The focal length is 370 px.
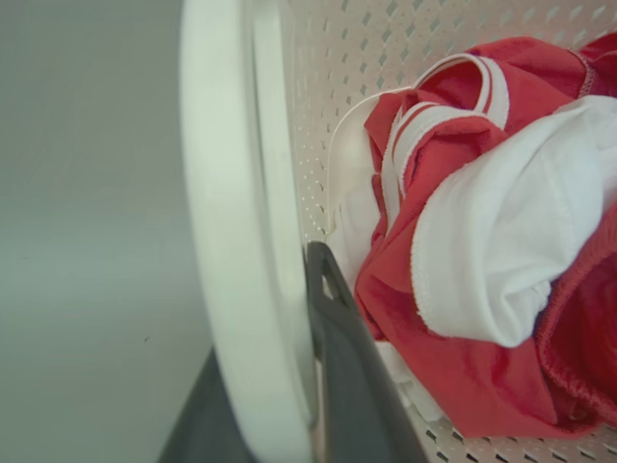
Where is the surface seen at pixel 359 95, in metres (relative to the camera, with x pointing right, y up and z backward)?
(0.027, 0.072, -0.197)

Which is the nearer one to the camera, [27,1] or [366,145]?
[366,145]

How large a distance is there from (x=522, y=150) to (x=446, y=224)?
35 mm

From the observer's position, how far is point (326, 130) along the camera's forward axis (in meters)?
0.19

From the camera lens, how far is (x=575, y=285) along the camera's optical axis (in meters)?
0.14

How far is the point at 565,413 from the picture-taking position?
0.15m

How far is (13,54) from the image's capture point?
0.32 m

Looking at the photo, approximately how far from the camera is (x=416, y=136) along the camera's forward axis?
148 mm

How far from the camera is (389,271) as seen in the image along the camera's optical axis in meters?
0.14

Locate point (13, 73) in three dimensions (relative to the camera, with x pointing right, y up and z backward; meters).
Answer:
(-0.275, 0.149, -0.319)

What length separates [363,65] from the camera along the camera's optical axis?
7.23 inches

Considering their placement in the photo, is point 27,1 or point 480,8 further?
point 27,1

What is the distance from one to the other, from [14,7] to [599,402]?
0.52 meters

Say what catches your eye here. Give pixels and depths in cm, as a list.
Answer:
- perforated cream wall (410, 1): 16.8 cm

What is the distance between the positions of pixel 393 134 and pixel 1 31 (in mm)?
397

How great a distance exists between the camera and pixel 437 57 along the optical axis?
19.7 cm

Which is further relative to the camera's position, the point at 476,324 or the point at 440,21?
the point at 440,21
